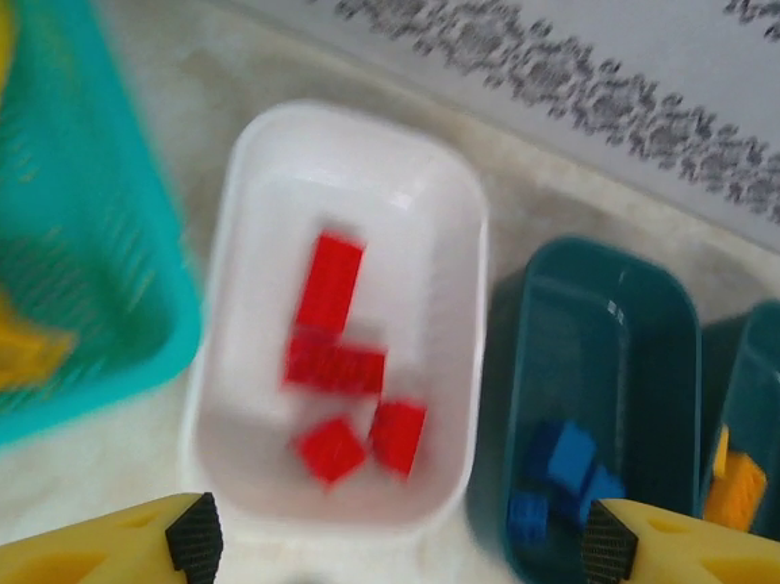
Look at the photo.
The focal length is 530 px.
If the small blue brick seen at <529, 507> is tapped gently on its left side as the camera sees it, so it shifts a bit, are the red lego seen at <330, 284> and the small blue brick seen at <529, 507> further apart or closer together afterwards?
further apart
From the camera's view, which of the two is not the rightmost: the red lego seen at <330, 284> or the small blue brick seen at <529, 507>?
the red lego
